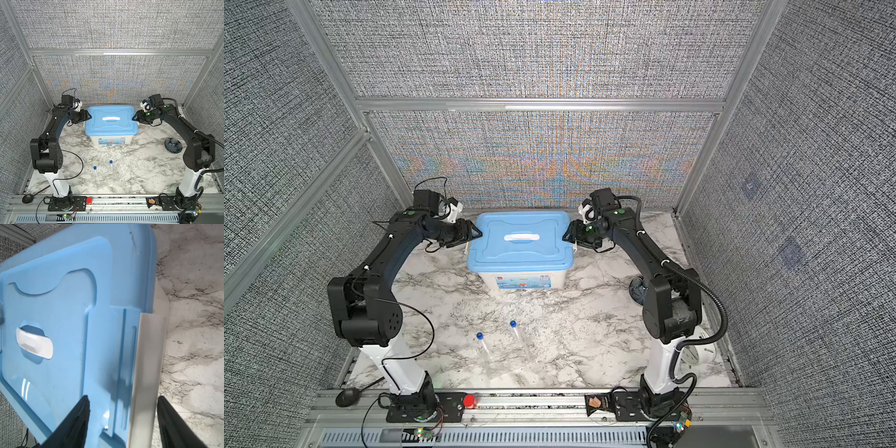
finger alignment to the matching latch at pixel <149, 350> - right by 0.019 m and up by 0.039 m
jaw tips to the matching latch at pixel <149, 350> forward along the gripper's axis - 0.008 m
